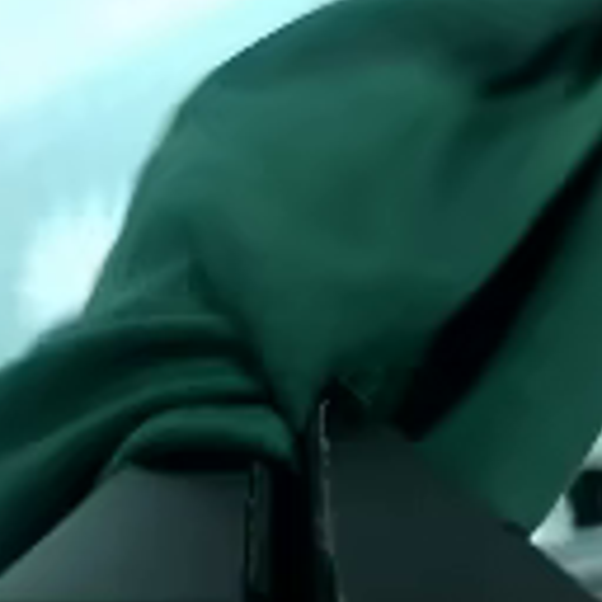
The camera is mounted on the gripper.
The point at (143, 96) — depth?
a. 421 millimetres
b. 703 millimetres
b.
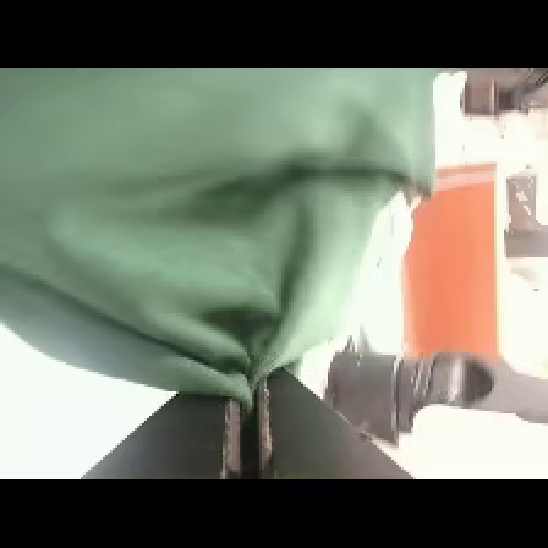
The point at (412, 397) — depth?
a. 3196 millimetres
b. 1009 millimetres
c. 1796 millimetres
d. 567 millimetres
d.
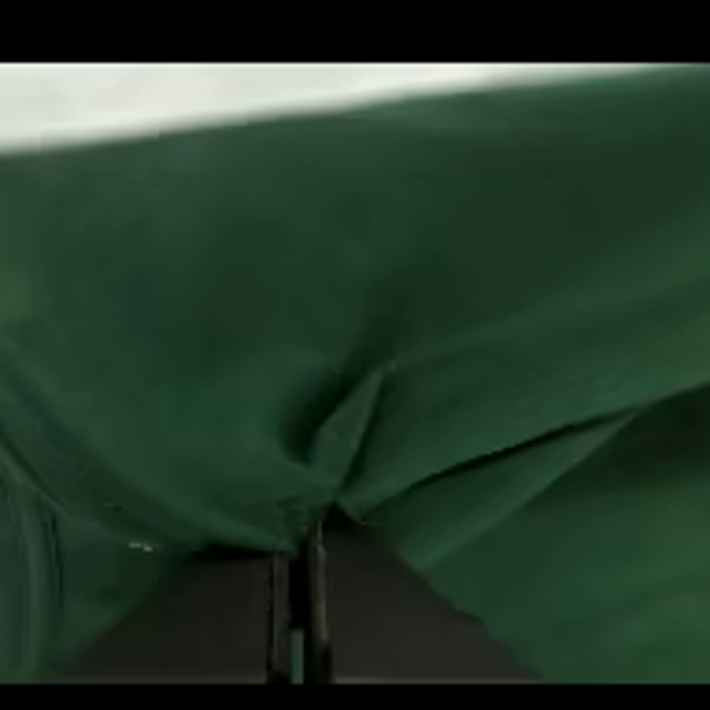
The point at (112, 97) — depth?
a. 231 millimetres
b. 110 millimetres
a.
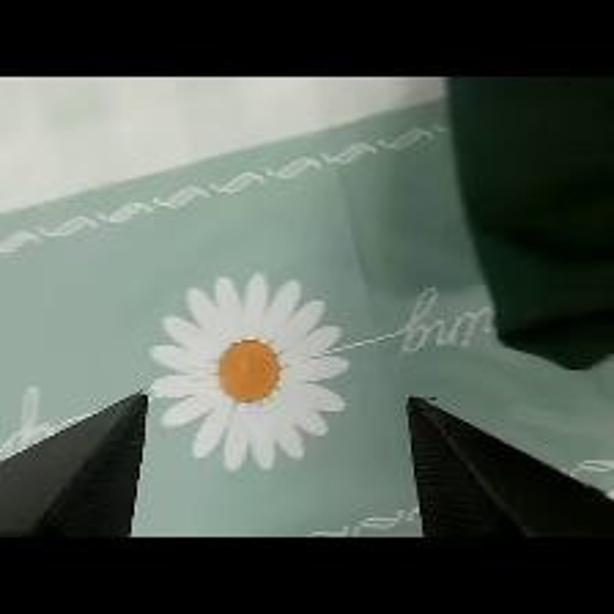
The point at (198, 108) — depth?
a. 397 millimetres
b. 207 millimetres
a.
